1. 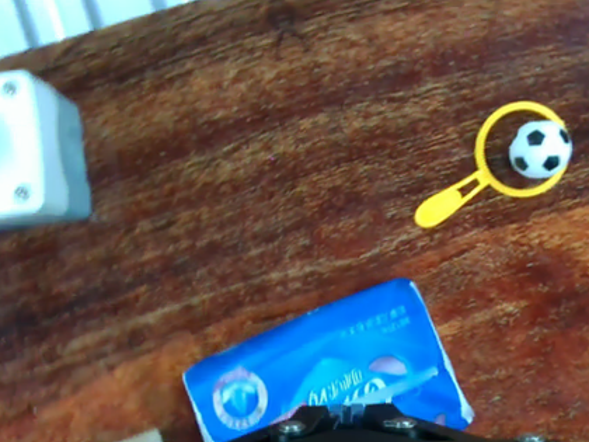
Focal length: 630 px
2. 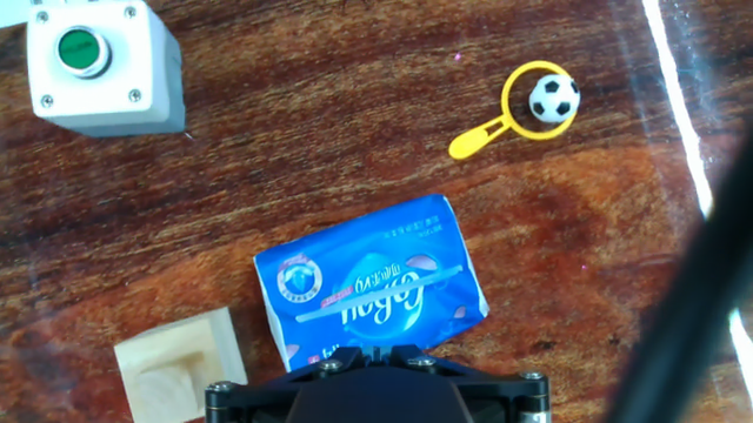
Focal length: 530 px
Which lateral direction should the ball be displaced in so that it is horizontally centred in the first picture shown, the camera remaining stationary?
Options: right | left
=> left
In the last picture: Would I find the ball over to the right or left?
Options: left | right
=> right
